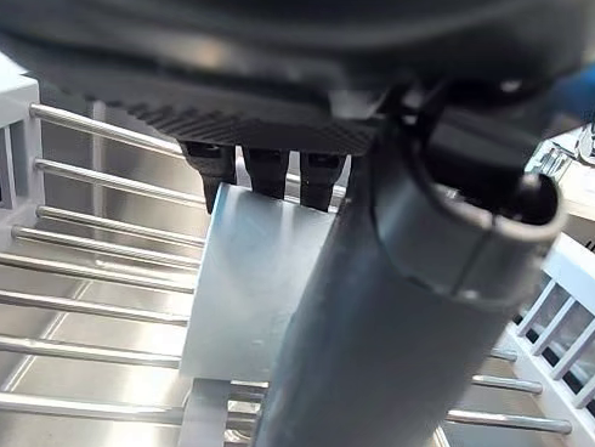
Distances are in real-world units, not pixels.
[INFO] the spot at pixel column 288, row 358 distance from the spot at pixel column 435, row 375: 2.6 cm
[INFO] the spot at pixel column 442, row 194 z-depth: 4.9 cm
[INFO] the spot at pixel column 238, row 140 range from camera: 8.2 cm
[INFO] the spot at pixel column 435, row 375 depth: 5.9 cm
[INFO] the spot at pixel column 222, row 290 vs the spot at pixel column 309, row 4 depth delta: 7.4 cm
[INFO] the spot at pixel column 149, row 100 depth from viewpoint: 6.6 cm
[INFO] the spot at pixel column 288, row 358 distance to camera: 6.7 cm
